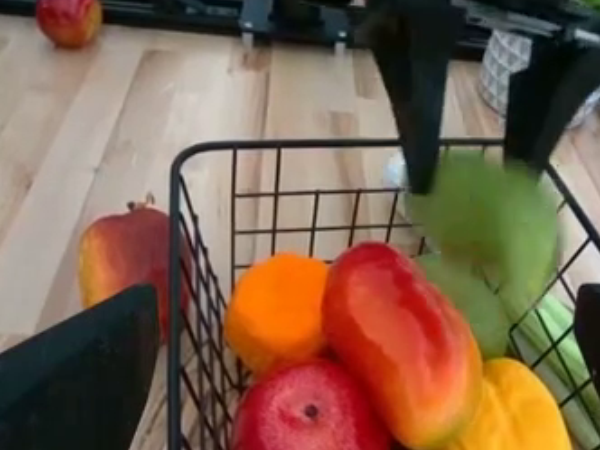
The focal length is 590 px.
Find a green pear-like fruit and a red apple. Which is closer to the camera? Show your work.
Green pear-like fruit: at (483, 215), depth ≈ 24.9 cm
Red apple: at (65, 2), depth ≈ 58.6 cm
Compare the depths: 24.9 < 58.6
Answer: green pear-like fruit
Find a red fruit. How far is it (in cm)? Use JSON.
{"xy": [311, 436], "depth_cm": 26.3}
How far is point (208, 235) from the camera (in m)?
0.454
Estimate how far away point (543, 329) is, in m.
0.344
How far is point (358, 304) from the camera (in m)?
0.284
